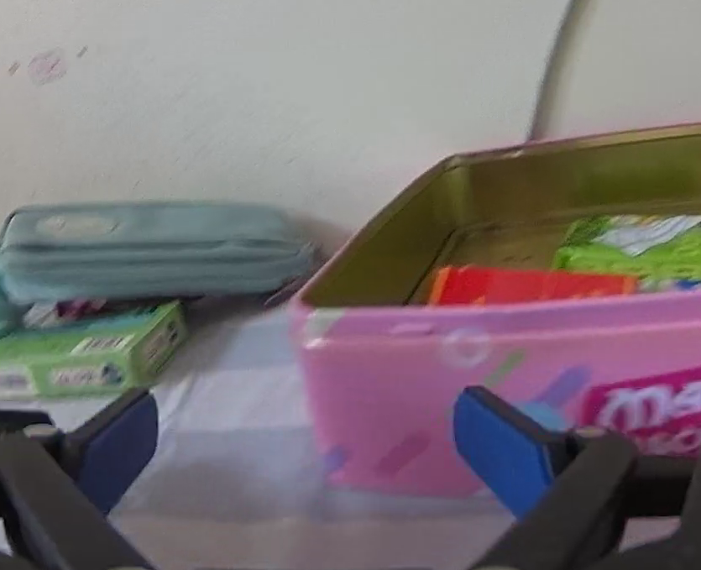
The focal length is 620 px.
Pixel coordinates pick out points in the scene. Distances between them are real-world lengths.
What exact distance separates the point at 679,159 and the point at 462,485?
12.87 inches

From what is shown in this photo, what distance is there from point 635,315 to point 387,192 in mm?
339

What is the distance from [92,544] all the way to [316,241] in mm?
447

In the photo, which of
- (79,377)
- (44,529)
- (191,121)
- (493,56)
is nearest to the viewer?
(44,529)

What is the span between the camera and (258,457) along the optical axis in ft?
0.825

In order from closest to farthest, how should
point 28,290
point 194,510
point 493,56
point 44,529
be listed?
point 44,529 < point 194,510 < point 28,290 < point 493,56

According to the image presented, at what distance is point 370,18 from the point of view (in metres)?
0.433

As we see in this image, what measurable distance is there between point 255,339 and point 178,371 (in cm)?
5.2

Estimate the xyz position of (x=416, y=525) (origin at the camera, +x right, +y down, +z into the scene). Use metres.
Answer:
(0.022, 0.079, 0.194)

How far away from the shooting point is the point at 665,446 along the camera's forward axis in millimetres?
170

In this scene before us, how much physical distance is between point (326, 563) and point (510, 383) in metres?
0.081

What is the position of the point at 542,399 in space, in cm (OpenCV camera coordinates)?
(5.7, 3.4, 17.7)

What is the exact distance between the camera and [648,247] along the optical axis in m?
0.310

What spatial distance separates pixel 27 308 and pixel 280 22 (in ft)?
0.946

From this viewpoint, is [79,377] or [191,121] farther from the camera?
[191,121]

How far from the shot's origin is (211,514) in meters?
0.219

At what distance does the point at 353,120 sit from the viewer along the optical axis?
46.5 cm

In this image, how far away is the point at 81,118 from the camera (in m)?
0.491

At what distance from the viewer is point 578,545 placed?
66 millimetres

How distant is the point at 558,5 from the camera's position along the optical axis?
411 millimetres

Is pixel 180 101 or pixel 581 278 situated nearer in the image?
pixel 581 278

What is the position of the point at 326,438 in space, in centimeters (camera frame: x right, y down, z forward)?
(-0.8, 5.4, 21.5)
